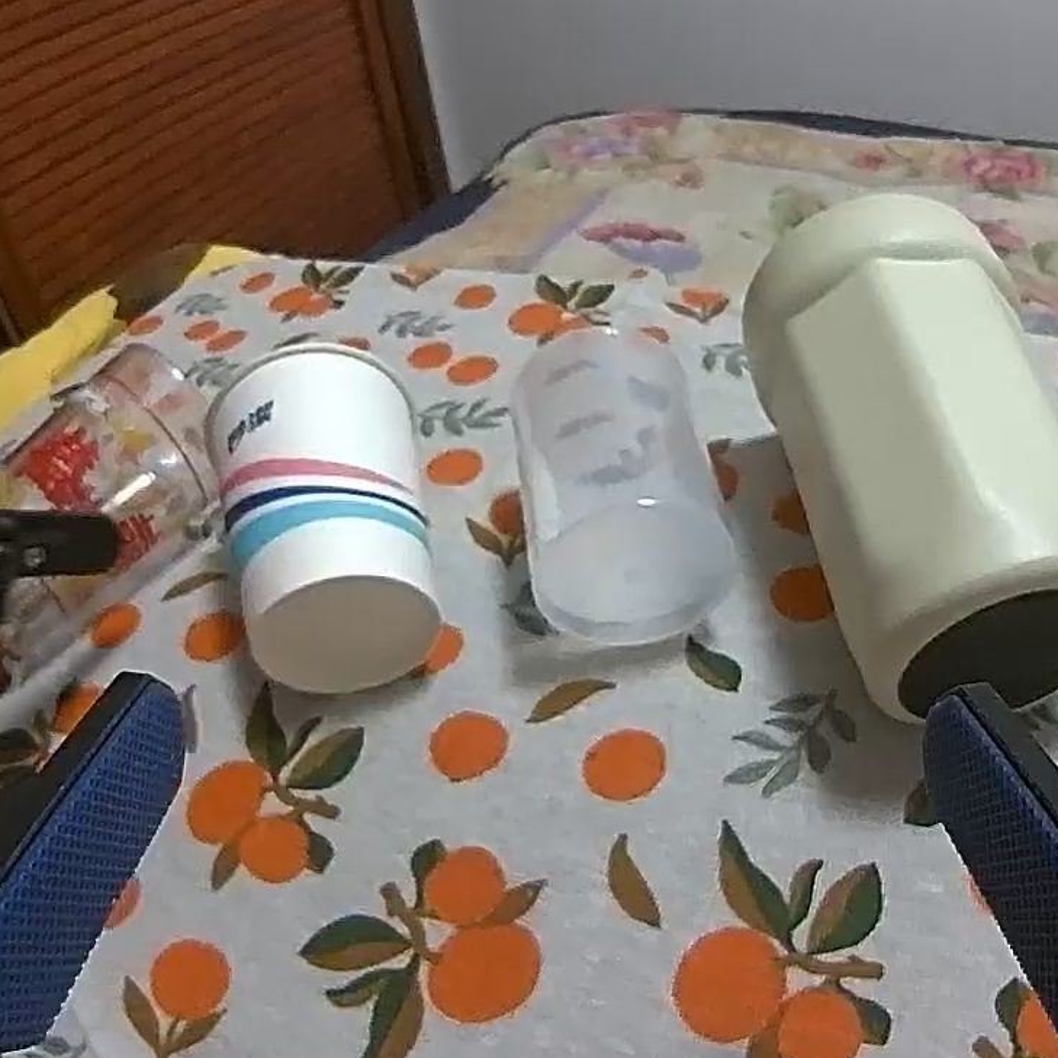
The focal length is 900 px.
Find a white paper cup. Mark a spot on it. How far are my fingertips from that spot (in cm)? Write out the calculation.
Where the fingertips would meet: pixel (561, 674), depth ≈ 12.9 cm
White paper cup: pixel (315, 437), depth ≈ 24.3 cm
Forward = object depth - fingertip depth = 24.3 - 12.9 = 11.4 cm
Right of the fingertips ≈ -6.7 cm
Down from the fingertips ≈ -3.4 cm
Distance = √(forward² + right² + down²) = √(11.4² + (-6.7)² + (-3.4)²) = 13.7 cm
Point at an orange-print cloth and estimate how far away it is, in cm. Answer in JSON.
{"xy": [542, 987], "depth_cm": 16.9}
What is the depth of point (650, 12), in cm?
201.9
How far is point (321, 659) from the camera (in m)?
0.229
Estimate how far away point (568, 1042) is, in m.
0.158
